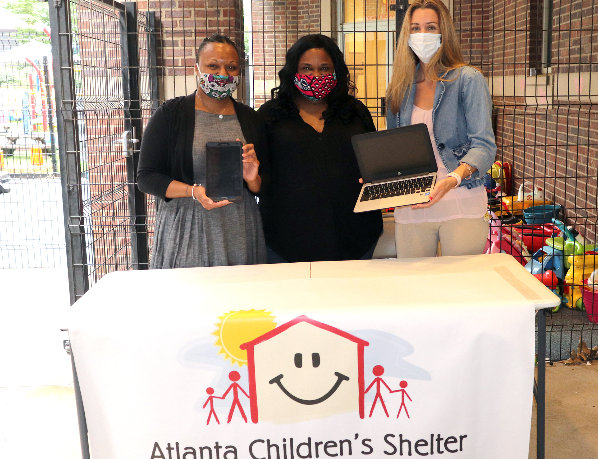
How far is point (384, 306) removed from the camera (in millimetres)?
1646

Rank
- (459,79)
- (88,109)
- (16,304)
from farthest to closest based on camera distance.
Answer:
1. (16,304)
2. (88,109)
3. (459,79)

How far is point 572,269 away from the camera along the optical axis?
143 inches

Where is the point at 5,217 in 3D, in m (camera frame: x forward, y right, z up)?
(7.07, -3.50, 0.14)

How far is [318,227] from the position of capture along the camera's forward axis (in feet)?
7.64

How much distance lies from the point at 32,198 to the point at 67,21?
647 centimetres

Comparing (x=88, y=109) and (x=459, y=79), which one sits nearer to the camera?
(x=459, y=79)

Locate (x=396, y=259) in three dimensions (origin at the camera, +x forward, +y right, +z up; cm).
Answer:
(216, 35, -11)

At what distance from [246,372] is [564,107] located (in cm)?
415

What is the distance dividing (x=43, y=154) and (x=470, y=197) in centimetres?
533

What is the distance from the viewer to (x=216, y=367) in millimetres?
1638

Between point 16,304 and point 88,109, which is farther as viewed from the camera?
point 16,304

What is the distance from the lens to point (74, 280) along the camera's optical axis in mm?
3016

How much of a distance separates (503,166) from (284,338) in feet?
16.6

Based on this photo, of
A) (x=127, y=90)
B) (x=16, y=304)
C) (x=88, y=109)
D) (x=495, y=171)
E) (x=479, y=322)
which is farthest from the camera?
(x=495, y=171)

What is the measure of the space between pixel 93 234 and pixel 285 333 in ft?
6.19

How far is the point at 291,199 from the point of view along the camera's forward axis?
232 centimetres

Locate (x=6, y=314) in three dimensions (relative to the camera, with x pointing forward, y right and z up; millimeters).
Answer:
(4110, -2037, -593)

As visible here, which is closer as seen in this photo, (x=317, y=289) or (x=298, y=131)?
(x=317, y=289)

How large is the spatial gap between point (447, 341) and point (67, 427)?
5.94ft

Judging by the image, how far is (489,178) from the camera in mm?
4822

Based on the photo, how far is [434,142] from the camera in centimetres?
220

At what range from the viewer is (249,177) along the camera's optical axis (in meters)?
2.18
